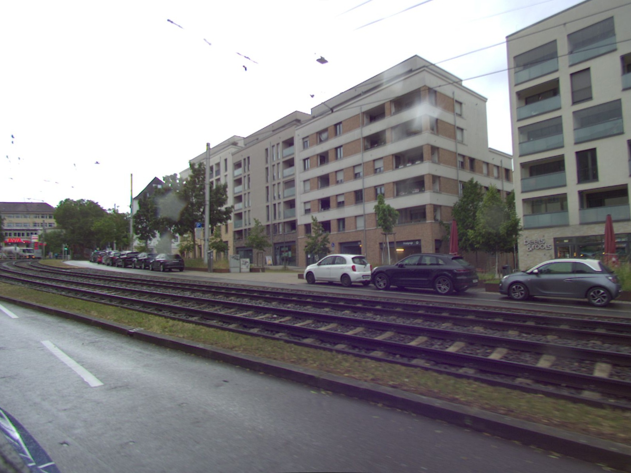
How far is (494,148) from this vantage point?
46.5 m

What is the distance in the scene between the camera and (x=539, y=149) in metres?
29.9

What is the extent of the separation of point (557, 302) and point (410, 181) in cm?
3024

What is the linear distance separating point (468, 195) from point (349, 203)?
555 inches

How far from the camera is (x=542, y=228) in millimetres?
29595

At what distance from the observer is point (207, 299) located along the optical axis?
1118cm

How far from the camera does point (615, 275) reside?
38.2 ft

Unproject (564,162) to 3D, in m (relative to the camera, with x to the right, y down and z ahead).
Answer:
(18.34, -5.25, 28.45)

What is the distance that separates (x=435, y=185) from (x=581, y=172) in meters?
13.4

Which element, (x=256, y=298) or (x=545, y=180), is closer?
(x=256, y=298)

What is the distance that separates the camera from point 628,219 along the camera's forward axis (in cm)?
2548

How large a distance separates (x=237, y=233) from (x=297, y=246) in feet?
59.4

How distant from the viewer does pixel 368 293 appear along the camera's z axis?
15142 mm

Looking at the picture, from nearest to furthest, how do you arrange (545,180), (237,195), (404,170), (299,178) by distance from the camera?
(545,180) → (404,170) → (299,178) → (237,195)

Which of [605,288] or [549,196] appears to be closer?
[605,288]

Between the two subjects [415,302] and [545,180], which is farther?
[545,180]

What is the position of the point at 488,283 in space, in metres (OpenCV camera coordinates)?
(7.27, 1.94, 16.35)

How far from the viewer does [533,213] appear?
1185 inches

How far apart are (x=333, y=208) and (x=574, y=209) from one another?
26099 mm

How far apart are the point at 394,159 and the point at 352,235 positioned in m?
9.66

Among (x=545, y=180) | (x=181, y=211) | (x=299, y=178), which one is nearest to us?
(x=545, y=180)

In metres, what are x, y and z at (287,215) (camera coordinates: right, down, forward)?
(-4.00, -2.92, 56.11)

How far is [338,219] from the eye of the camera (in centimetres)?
4783
